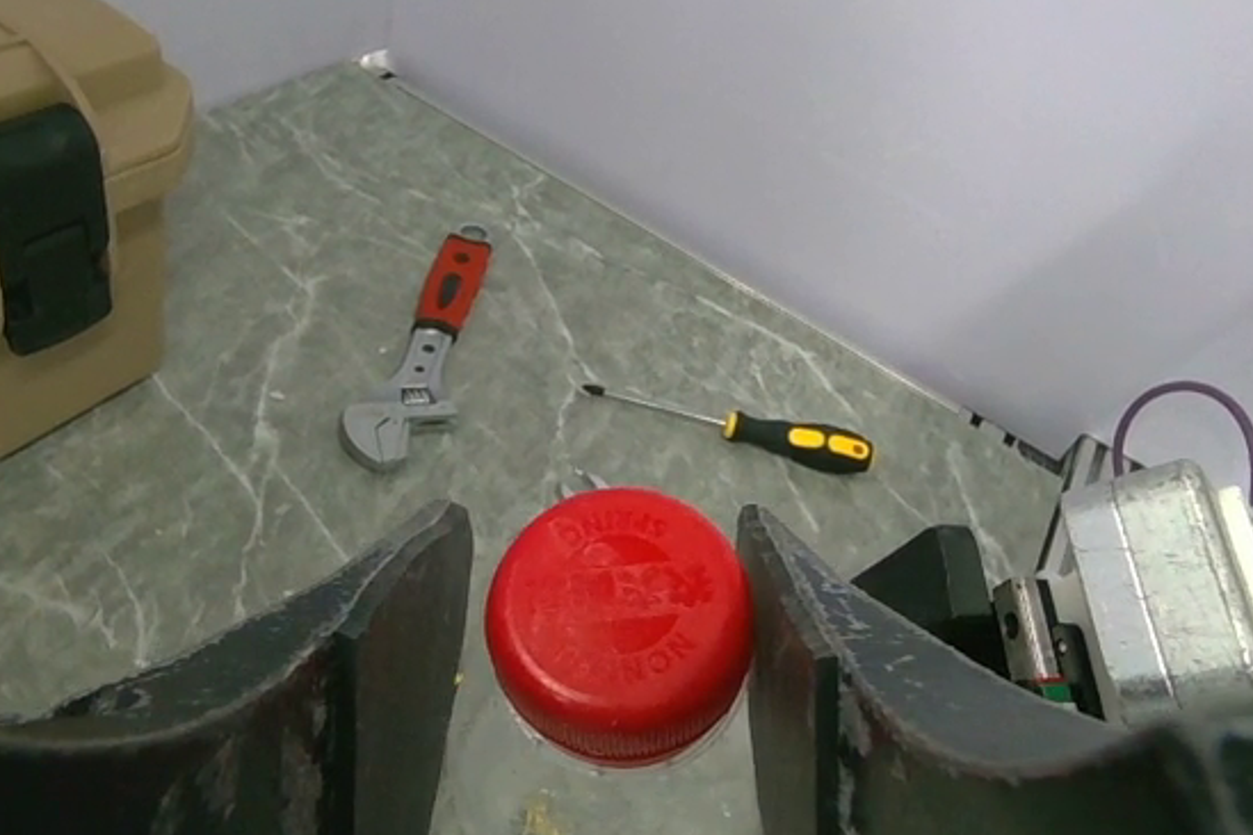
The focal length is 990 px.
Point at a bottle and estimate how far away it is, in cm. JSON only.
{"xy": [599, 754], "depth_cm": 10.8}
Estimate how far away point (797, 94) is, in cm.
75.2
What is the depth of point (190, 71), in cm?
73.7
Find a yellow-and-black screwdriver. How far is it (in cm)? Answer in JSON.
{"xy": [822, 446], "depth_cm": 65.2}
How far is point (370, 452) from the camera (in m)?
0.559
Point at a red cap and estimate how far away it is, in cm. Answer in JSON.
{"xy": [619, 598], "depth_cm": 11.1}
